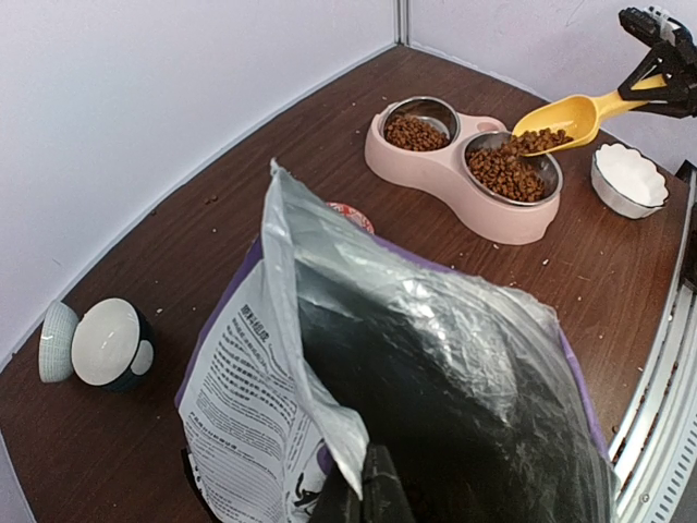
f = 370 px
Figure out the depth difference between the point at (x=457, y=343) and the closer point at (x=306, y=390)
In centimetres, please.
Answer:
Around 3.1 centimetres
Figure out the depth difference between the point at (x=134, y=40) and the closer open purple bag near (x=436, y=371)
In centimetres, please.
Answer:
Around 25.7 centimetres
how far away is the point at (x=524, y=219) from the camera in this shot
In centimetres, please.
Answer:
Around 41.2 centimetres
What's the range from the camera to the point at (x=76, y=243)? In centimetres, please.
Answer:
Around 46.8 centimetres
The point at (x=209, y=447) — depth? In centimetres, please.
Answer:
Around 14.0 centimetres
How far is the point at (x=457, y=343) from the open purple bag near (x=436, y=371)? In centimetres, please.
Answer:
Around 1.2 centimetres
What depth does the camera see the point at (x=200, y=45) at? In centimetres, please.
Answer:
Around 45.8 centimetres
